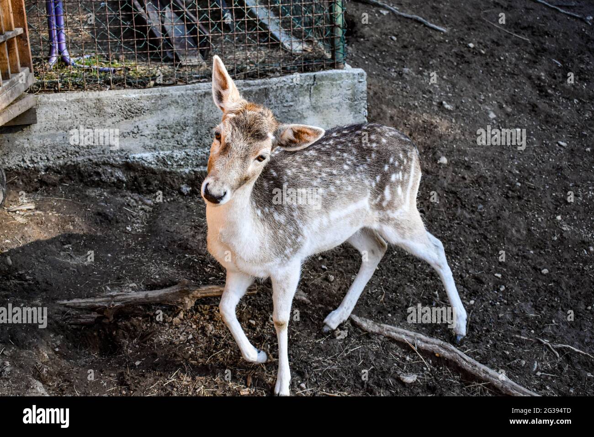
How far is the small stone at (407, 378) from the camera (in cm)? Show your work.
Edge pixels: (399, 378), (417, 378)
Real size: about 13.4 cm
Apparent size = 417 - 399 = 18 px
Focal length: about 620 px
Depth = focal length * real size / apparent size = 620 * 13.4 / 18 = 461.6 cm
